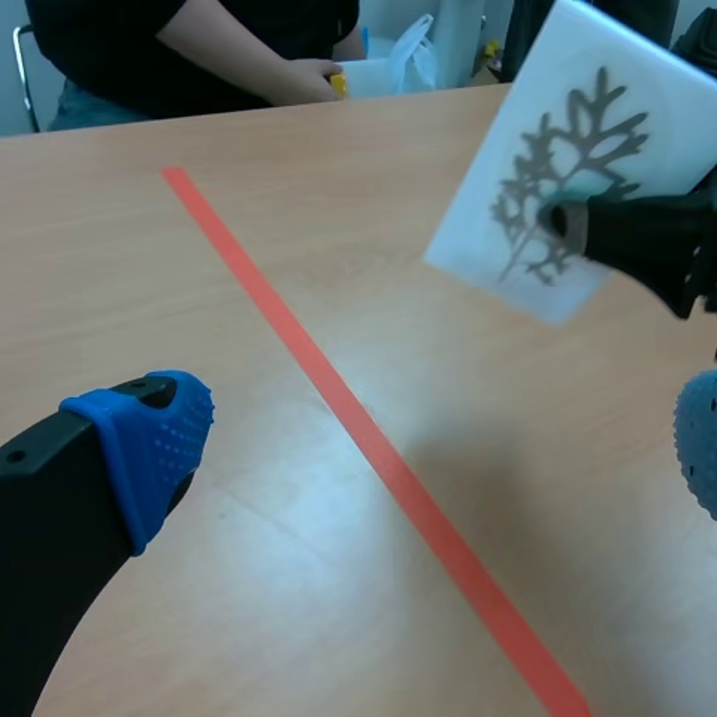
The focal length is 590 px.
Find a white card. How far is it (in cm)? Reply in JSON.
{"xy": [604, 112], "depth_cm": 24.0}
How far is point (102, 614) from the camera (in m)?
0.28
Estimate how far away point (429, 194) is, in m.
0.58
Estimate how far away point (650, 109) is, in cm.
23.5
